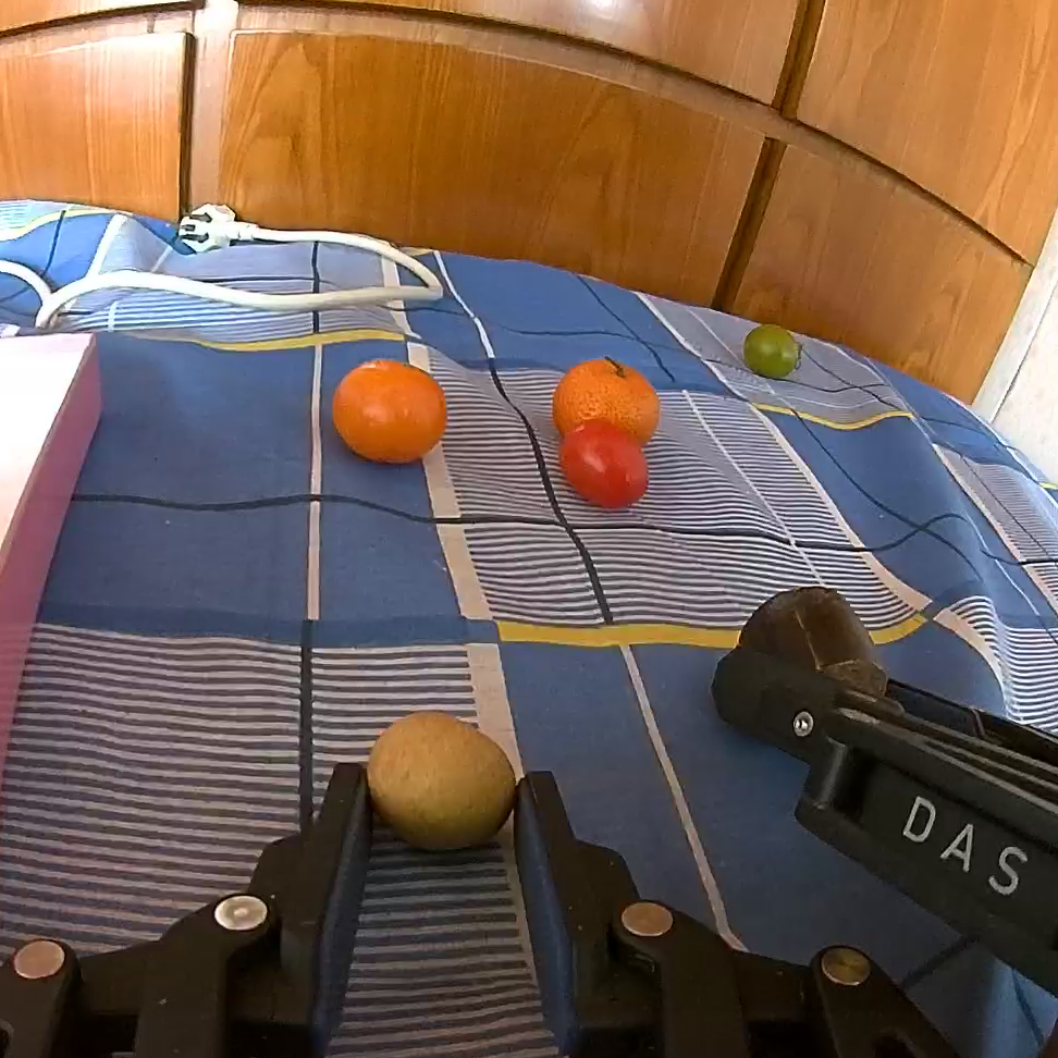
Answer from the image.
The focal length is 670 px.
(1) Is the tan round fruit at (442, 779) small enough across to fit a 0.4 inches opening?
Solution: Nope.
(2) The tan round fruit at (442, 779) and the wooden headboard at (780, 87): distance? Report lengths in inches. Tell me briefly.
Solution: 20.2 inches
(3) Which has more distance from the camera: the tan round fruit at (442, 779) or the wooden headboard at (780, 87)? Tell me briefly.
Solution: Probably the wooden headboard.
